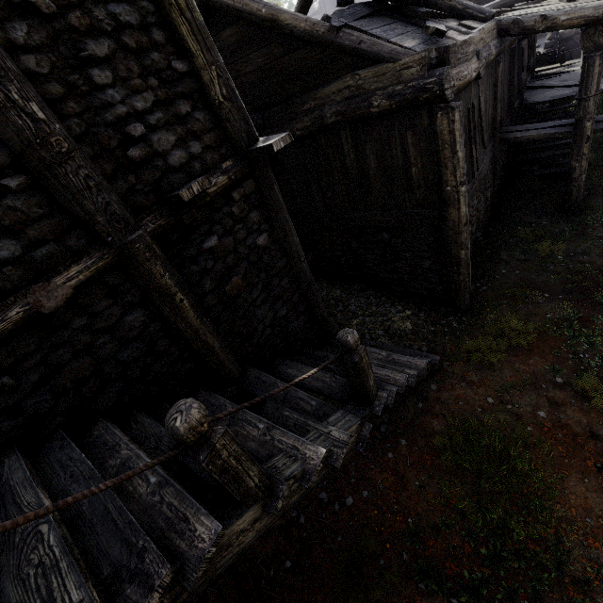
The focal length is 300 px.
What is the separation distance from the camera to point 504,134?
9.62 m

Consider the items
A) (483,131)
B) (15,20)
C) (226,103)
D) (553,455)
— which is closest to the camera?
(15,20)

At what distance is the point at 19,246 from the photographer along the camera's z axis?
283 cm

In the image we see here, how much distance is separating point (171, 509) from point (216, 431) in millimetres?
789

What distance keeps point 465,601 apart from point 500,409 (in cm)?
302

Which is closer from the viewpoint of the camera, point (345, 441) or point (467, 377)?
point (345, 441)

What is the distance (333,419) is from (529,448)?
3791 mm

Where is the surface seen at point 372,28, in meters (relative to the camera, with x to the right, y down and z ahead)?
(1.38, -5.29, 5.85)

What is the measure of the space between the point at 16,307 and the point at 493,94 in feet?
38.2

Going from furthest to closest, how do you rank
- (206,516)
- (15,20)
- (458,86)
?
(458,86), (15,20), (206,516)

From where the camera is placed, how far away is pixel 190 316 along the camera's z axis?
410cm

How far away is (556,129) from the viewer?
28.9 feet

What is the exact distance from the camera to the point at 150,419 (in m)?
3.59

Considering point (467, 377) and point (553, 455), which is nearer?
point (553, 455)

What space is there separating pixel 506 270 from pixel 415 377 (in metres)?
5.07

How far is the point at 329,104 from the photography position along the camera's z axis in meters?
6.66

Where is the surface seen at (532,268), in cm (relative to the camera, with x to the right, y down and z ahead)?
(623, -90, 812)

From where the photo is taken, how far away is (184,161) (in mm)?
3996

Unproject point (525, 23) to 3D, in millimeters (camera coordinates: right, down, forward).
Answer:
(5703, -7095, 7684)

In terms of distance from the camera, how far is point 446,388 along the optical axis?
6.26 m

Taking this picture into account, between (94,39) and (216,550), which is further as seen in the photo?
(94,39)

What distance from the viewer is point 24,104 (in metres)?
2.65

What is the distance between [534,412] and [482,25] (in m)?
8.80
